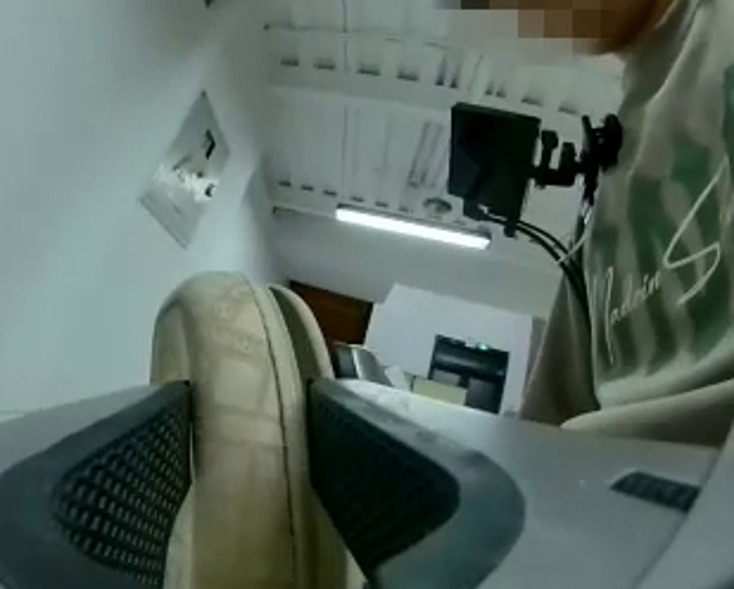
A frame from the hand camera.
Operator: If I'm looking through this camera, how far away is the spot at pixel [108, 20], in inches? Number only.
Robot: 30.8
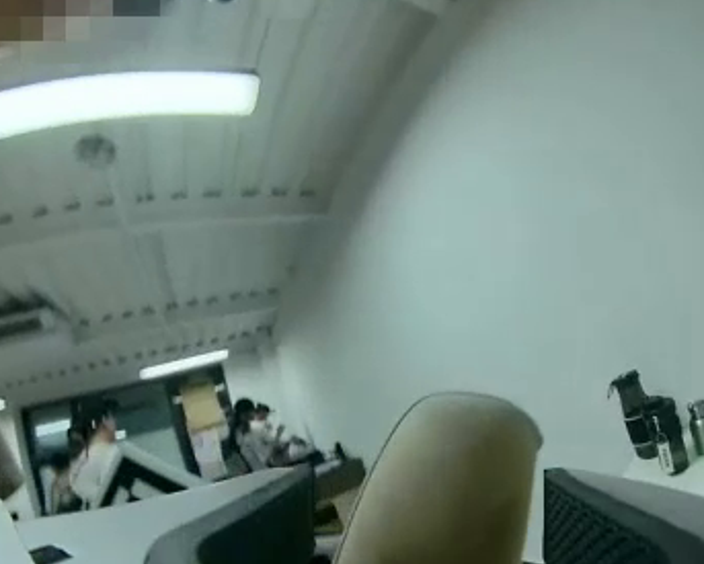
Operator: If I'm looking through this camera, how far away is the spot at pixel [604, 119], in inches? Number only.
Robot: 28.2
